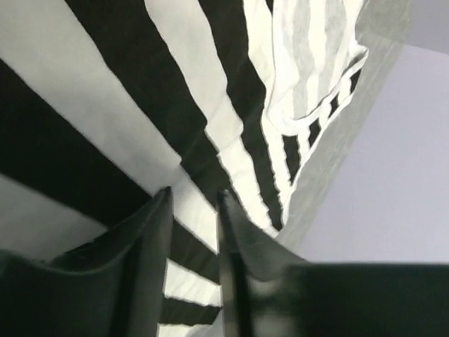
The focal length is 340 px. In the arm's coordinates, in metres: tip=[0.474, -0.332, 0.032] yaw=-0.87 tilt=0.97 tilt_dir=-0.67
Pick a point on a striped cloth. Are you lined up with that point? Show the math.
Striped cloth: pixel (107, 78)
Spot straight below the gripper: (176, 187)
Offset right in the picture ≈ -0.025 m
Offset up in the picture ≈ 0.065 m
Picture right, in the arm's axes = (cos(yaw), sin(yaw)) = (cos(-0.87), sin(-0.87)) = (0.645, -0.764)
Picture up, in the arm's axes = (-sin(yaw), cos(yaw)) = (0.764, 0.645)
Move = offset right * picture right + offset up * picture up = -0.025 * (0.645, -0.764) + 0.065 * (0.764, 0.645) = (0.034, 0.061) m
Target = tip + move = (0.474, -0.332) + (0.034, 0.061) = (0.508, -0.271) m
Distance to move = sqrt(0.034^2 + 0.061^2) = 0.070 m
Lined up (within 0.02 m)? 0.070 >= 0.02, so no
